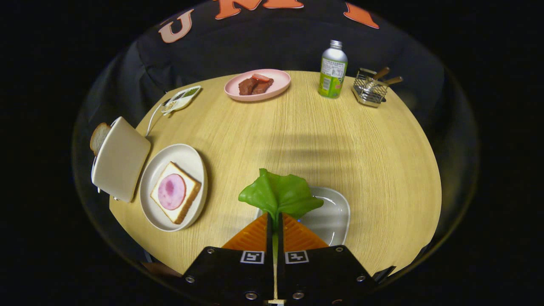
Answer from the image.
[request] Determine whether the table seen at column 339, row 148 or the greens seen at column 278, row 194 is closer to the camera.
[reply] greens
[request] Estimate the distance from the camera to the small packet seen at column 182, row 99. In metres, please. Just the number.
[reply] 0.401
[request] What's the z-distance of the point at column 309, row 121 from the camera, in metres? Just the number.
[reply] 0.282
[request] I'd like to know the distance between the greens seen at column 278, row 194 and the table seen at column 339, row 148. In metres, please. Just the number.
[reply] 0.161
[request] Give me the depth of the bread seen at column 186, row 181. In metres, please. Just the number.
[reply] 0.215
